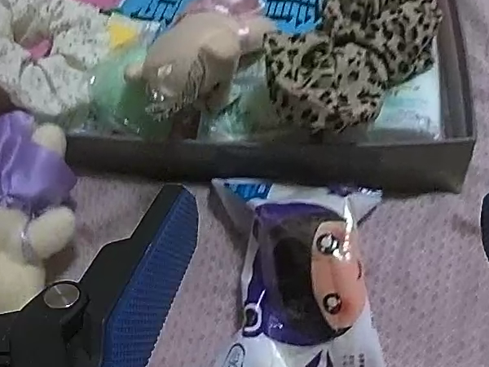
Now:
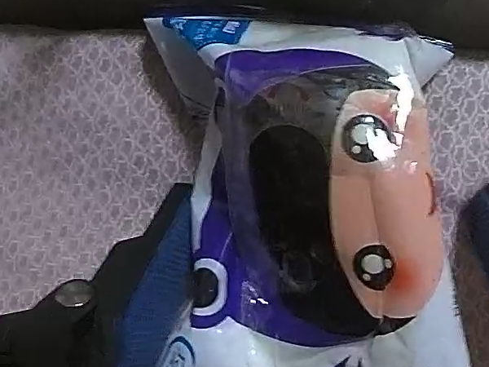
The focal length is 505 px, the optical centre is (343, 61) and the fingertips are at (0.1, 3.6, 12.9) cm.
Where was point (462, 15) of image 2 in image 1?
[392, 175]
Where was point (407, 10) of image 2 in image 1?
[359, 173]
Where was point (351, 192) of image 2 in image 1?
[321, 268]
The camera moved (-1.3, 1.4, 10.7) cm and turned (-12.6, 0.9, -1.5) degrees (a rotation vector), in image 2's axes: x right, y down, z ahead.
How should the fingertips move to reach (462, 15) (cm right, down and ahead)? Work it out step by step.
Match in image 1: (392, 175)
Lens distortion: small
Without the rotation = (392, 175) rotated by (12.6, -0.9, 1.5) degrees = (381, 63)
Disparity in x = 381 - 462 = -81 px
Pixels from centre = 381 - 343 = 38 px
Depth = (focal length * move right - pixels from centre * move ahead) / disparity = (505 * (-1.3) - 38 * 10.7) / (-81) = (-656.5 - 406.6) / (-81) = -1063.1 / (-81) = 13.1 cm
Right of the camera = (x - centre x) * depth / focal length = (462 - 343) * 13.1 / 505 = 3.1 cm
Down from the camera = (y - centre y) * depth / focal length = (15 - 61) * 13.1 / 505 = -1.2 cm
Offset = (right, down, depth) - fingertips = (3.1, -1.2, 13.1) - (0.1, 3.6, 12.9) = (3.0, -4.8, 0.2) cm
If I closed now, would that point be between the fingertips? no
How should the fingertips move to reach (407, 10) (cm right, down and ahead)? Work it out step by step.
Match in image 1: (359, 173)
Lens distortion: small
Without the rotation = (359, 173) rotated by (12.6, -0.9, 1.5) degrees = (349, 60)
Disparity in x = 349 - 407 = -58 px
Pixels from centre = 349 - 343 = 6 px
Depth = (focal length * move right - pixels from centre * move ahead) / disparity = (505 * (-1.3) - 6 * 10.7) / (-58) = (-656.5 - 64.2) / (-58) = -720.7 / (-58) = 12.4 cm
Right of the camera = (x - centre x) * depth / focal length = (407 - 343) * 12.4 / 505 = 1.6 cm
Down from the camera = (y - centre y) * depth / focal length = (10 - 61) * 12.4 / 505 = -1.3 cm
Offset = (right, down, depth) - fingertips = (1.6, -1.3, 12.4) - (0.1, 3.6, 12.9) = (1.5, -4.9, -0.5) cm
If I closed now, would that point be between the fingertips? no
